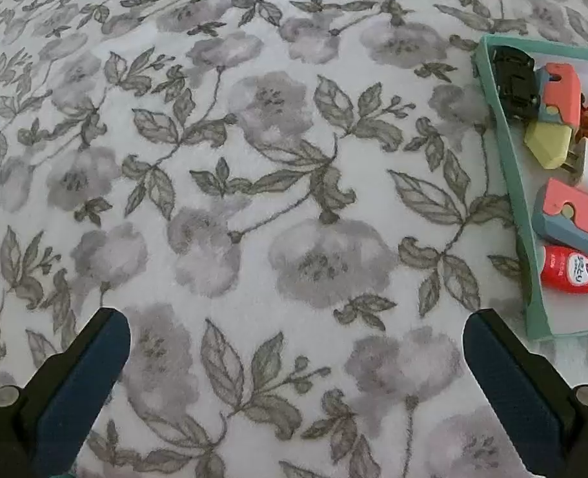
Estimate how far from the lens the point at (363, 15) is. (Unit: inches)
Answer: 12 inches
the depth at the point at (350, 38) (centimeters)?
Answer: 31 centimeters
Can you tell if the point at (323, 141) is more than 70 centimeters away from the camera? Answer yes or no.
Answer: No
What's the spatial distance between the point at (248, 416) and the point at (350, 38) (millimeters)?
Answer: 300 millimeters
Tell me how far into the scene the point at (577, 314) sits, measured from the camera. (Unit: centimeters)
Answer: 21 centimeters
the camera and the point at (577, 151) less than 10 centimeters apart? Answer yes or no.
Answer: No
